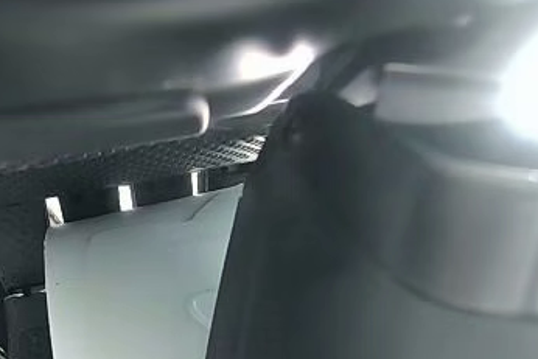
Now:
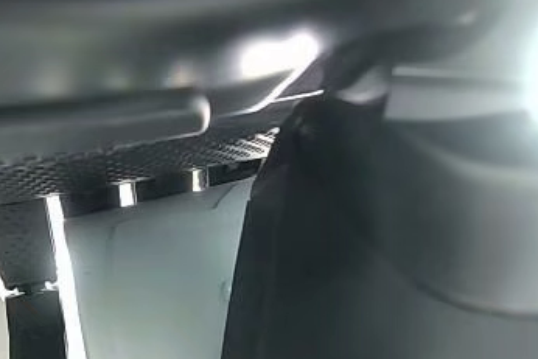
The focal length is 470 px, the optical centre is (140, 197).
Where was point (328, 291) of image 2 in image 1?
on the gripper
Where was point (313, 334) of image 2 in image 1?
on the gripper
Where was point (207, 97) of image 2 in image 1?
on the gripper
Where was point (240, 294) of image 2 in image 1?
on the gripper
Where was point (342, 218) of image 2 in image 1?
on the gripper
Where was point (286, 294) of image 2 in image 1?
on the gripper
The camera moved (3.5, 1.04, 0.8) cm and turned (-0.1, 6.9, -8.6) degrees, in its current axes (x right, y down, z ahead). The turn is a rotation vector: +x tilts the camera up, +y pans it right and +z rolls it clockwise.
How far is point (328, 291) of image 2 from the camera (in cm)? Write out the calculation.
In image 1: it moves with the camera, so can't triangulate
Depth ≈ 7.1 cm
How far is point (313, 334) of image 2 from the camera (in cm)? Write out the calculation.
In image 1: it moves with the camera, so can't triangulate
Depth ≈ 7.4 cm
